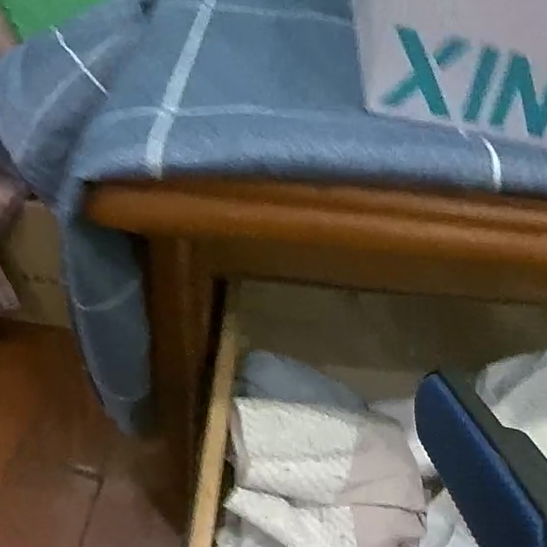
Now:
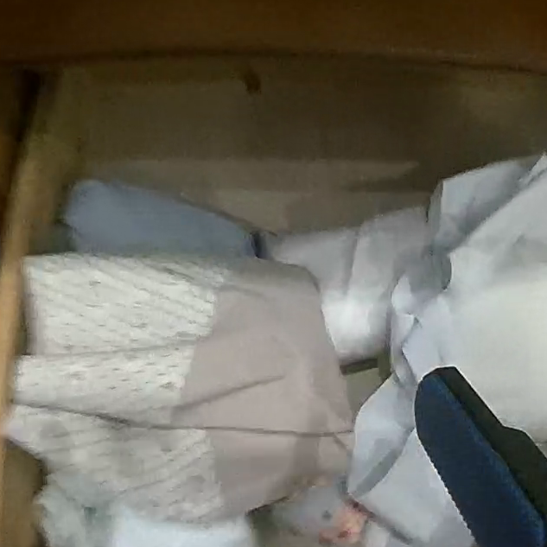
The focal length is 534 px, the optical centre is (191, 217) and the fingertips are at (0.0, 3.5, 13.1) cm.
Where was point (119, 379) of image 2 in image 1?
[310, 472]
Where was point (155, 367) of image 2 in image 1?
[332, 466]
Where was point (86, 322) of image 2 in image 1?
[277, 440]
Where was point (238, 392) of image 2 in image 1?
[372, 483]
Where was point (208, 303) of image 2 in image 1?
[353, 433]
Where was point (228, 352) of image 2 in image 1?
[368, 460]
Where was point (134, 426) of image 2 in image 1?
[305, 504]
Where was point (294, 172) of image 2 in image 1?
[383, 357]
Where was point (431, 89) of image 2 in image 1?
[476, 303]
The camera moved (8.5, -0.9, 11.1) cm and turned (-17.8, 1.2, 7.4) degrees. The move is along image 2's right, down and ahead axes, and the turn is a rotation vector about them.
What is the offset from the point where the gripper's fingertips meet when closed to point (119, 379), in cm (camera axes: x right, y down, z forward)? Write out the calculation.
Same point in image 1: (310, 472)
Lens distortion: too large to triangulate
Depth by eye ≈ 15.3 cm
Right of the camera ≈ -2.1 cm
Down from the camera ≈ 4.8 cm
From the fingertips = (right, down, depth) - fingertips = (-2.1, 4.8, 15.3) - (0.0, 3.5, 13.1) = (-2.1, 1.3, 2.2) cm
Is that point where the fingertips would close? no
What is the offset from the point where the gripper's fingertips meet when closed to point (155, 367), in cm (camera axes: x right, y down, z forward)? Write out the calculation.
Same point in image 1: (332, 466)
Lens distortion: too large to triangulate
Depth by eye ≈ 15.5 cm
Right of the camera ≈ -1.1 cm
Down from the camera ≈ 4.5 cm
From the fingertips = (right, down, depth) - fingertips = (-1.1, 4.5, 15.5) - (0.0, 3.5, 13.1) = (-1.1, 1.0, 2.4) cm
Is that point where the fingertips would close? no
